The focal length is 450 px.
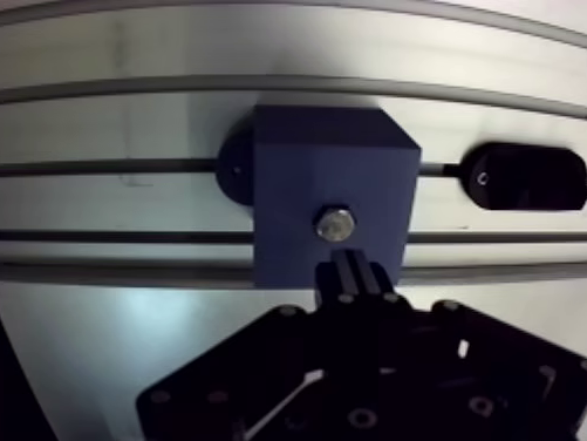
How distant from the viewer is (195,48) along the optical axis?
230mm

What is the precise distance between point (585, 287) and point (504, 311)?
84 mm

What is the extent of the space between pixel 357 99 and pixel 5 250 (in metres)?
0.266

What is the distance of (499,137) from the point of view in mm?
267

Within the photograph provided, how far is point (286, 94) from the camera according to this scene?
24.8 cm

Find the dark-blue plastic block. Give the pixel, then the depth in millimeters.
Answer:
(330, 176), 197 millimeters

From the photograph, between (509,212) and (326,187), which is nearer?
(326,187)

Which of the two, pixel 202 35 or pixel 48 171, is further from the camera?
pixel 48 171

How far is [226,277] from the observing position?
29.7 cm

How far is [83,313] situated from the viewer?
295 mm

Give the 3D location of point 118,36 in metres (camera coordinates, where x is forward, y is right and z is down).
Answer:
(0.222, -0.096, -0.103)

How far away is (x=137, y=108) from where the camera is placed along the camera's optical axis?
0.797 ft

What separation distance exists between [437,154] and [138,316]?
22.8 centimetres

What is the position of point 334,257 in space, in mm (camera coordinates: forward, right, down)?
(173, 16, 14)

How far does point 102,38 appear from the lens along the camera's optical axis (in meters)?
0.221

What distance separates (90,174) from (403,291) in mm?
224

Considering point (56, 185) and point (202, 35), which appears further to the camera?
point (56, 185)

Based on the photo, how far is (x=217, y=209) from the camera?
0.277 meters
